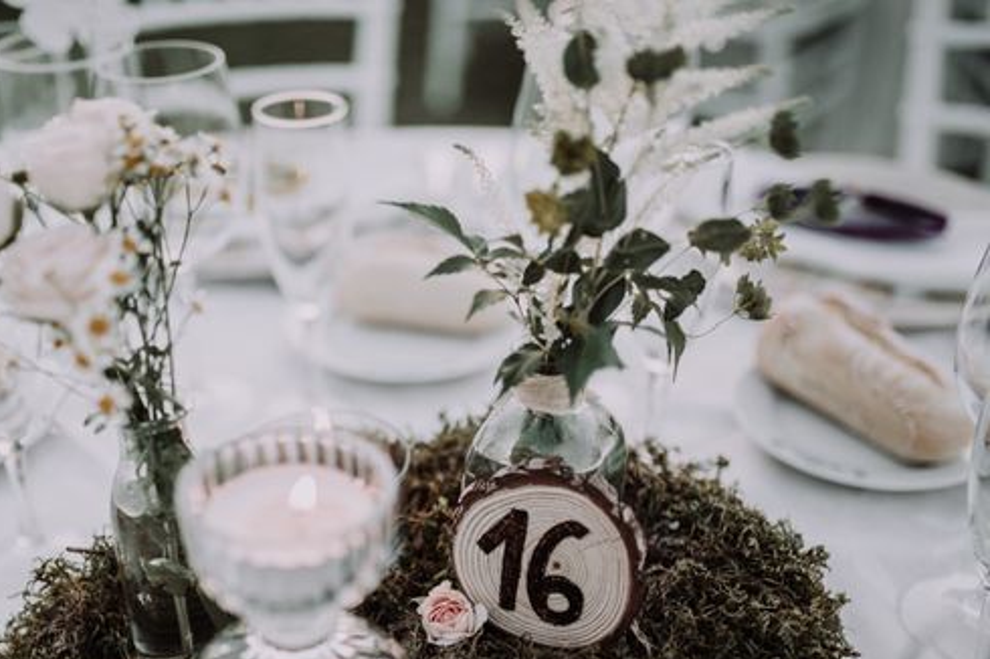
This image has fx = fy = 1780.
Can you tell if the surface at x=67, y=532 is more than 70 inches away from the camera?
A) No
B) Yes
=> A
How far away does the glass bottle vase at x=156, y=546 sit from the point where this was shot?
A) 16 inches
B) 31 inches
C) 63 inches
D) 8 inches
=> B
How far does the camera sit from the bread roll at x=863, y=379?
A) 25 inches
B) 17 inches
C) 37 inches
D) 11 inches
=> C
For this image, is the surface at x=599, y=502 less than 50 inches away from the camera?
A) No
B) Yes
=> B
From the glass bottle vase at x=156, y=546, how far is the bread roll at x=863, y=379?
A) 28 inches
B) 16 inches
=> B
